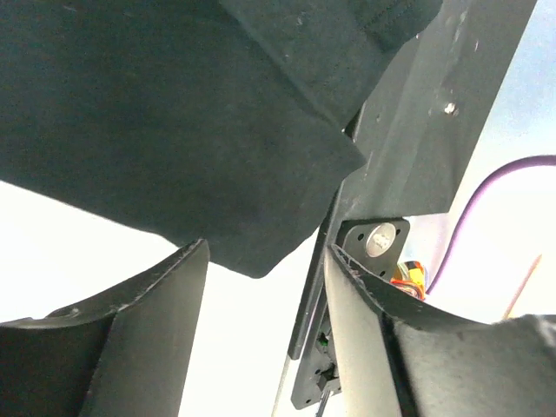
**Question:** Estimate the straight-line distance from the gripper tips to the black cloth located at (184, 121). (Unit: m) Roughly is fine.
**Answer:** 0.07 m.

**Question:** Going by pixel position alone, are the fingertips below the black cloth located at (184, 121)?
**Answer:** Yes.

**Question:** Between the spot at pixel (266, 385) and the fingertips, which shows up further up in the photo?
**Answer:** The fingertips.

